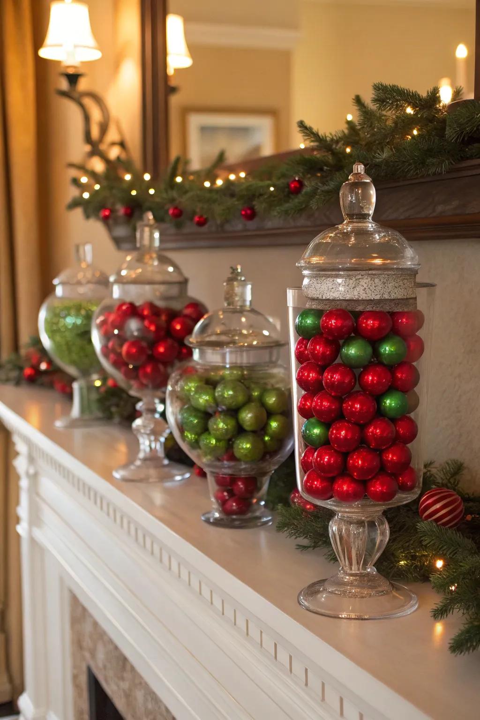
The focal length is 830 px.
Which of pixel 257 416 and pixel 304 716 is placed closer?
pixel 304 716

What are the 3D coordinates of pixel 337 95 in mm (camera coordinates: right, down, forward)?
(146, -396, 1244)

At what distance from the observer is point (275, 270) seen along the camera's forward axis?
145cm

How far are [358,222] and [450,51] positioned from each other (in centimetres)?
36

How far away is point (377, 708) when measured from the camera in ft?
2.09

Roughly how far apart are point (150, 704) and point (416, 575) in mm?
754

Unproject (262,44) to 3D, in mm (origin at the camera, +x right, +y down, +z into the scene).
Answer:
(39, -554, 1462)

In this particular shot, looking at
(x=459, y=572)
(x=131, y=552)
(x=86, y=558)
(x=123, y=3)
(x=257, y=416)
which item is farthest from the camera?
(x=123, y=3)

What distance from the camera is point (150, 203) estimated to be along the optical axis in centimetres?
170

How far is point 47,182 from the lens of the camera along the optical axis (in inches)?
112

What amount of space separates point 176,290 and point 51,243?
5.36 ft

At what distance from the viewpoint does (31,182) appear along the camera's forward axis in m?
2.73

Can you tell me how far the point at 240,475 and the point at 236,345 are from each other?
165 mm

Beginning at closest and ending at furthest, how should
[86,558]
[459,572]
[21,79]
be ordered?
[459,572]
[86,558]
[21,79]

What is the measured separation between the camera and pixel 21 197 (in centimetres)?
272

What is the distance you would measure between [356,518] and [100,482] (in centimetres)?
58

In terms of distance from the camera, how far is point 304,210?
1.16 m

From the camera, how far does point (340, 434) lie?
75cm

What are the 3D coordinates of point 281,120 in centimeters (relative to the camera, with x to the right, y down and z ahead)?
(7, -41, 142)

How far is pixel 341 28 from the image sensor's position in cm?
123

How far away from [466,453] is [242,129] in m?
0.80

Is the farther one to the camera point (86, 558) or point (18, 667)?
point (18, 667)

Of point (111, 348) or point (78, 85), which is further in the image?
point (78, 85)
